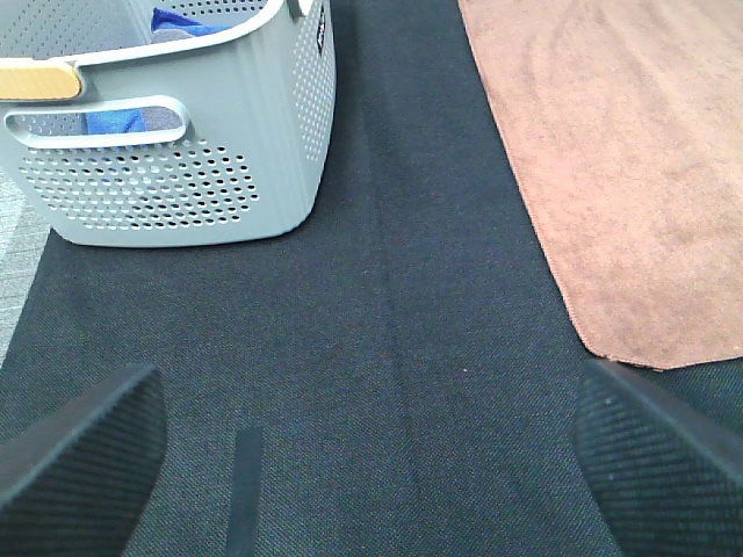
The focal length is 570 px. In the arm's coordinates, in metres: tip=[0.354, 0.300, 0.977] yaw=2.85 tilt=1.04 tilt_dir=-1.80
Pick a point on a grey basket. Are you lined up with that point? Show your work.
Grey basket: pixel (175, 152)
Going straight down, the gripper lands: below the picture
Offset right in the picture ≈ -0.144 m
Offset up in the picture ≈ 0.251 m
Picture right, in the arm's axes = (cos(yaw), sin(yaw)) = (cos(2.85), sin(2.85)) = (-0.958, 0.287)
Picture up, in the arm's axes = (-sin(yaw), cos(yaw)) = (-0.287, -0.958)
Move = offset right × picture right + offset up × picture up = -0.144 × (-0.958, 0.287) + 0.251 × (-0.287, -0.958) = (0.066, -0.282) m
Goal = tip + move = (0.354, 0.300) + (0.066, -0.282) = (0.420, 0.018) m
Distance to move = √(0.066² + (-0.282)²) = 0.290 m
Lined up (within 0.02 m)? 0.290 ≥ 0.02, so no
